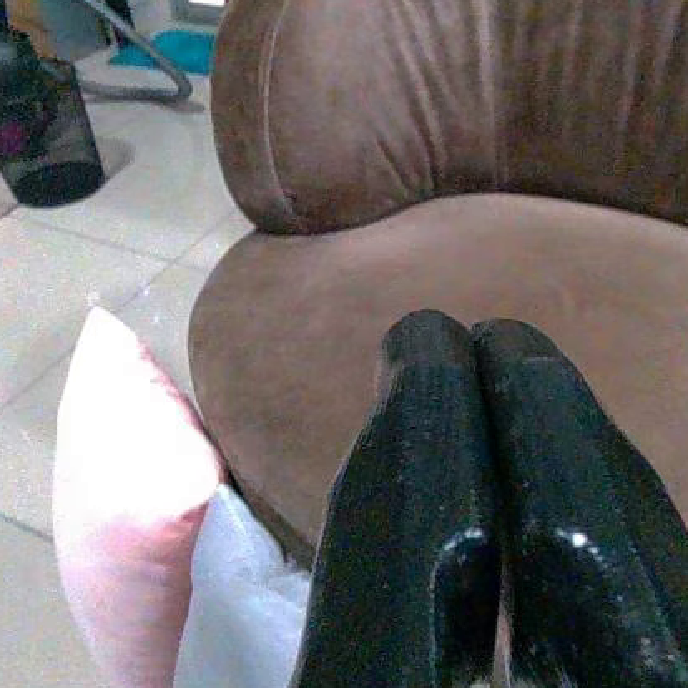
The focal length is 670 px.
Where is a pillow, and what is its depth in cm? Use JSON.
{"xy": [137, 466], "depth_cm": 53.1}
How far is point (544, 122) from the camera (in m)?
0.754
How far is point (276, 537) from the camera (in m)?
0.503
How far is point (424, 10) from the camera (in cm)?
70.5
